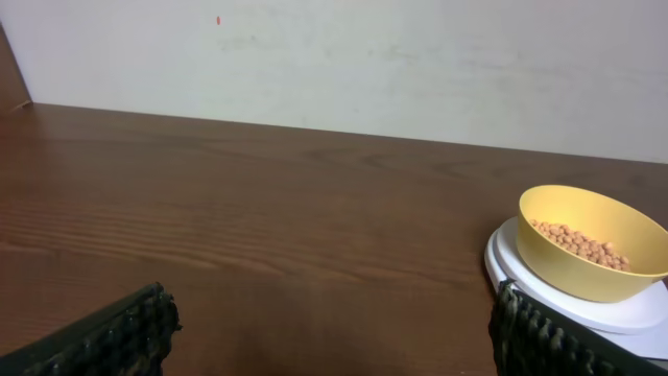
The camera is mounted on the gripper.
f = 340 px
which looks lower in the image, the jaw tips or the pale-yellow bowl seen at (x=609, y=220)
the jaw tips
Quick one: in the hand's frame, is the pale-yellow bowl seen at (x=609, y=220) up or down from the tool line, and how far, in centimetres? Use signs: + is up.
-9.6
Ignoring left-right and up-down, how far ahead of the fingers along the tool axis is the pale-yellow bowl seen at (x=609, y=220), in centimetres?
20.3
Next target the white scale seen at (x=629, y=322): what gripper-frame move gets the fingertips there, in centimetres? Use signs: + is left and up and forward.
(-23.0, -13.7, 12.0)
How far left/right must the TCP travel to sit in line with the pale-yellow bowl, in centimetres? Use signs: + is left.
-25.9
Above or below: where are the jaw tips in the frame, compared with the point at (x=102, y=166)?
below
